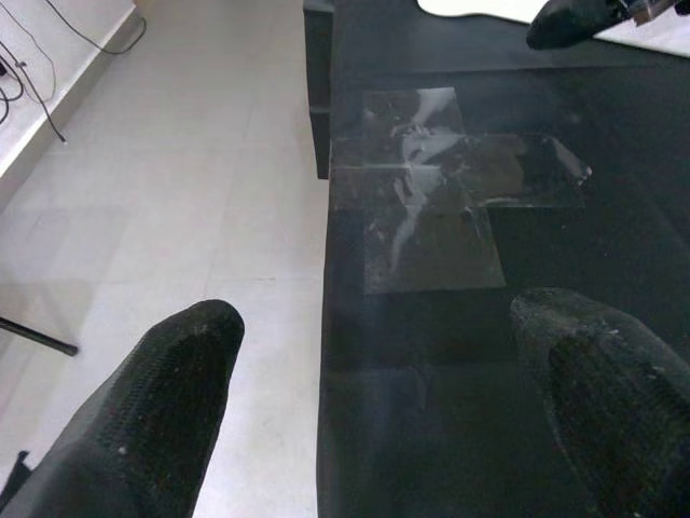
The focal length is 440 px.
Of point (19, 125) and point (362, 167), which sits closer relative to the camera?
point (362, 167)

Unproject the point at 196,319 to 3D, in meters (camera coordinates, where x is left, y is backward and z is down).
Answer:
(0.030, -0.084, 0.012)

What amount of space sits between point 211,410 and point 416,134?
0.235 meters

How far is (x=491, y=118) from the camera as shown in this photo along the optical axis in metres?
0.280

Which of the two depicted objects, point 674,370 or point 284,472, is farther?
point 284,472

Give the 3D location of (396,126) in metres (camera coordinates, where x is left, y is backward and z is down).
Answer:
(-0.028, -0.284, -0.084)

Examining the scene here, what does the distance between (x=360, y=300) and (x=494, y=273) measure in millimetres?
67

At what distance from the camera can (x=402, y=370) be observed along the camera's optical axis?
0.602ft

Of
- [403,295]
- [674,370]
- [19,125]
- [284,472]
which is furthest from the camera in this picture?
[19,125]

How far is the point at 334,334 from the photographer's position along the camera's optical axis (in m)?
0.198

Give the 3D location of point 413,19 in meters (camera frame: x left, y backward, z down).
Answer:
(-0.049, -0.354, -0.192)

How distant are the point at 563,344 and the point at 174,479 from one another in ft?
0.222

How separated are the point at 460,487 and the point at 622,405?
0.104m

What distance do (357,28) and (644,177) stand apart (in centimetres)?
24.0

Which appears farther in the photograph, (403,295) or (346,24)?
(346,24)

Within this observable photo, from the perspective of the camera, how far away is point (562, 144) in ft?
0.865

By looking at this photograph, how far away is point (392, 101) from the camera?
0.297 m

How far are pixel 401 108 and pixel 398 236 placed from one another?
107mm

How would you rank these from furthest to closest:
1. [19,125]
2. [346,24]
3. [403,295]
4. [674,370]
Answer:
1. [19,125]
2. [346,24]
3. [403,295]
4. [674,370]

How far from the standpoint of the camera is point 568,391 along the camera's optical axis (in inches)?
2.97

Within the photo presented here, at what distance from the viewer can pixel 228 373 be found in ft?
0.300

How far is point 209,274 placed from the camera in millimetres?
1127

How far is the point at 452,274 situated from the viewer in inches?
8.49
